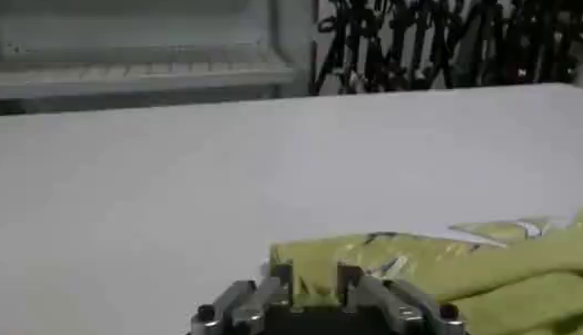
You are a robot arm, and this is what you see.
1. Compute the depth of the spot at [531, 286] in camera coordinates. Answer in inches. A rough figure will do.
10
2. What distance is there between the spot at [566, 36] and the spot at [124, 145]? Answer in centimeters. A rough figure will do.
154
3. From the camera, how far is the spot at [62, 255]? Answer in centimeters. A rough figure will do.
29
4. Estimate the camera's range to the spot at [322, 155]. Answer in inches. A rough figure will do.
18
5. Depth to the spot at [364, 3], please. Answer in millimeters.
1170
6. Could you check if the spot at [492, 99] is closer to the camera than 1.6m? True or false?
true
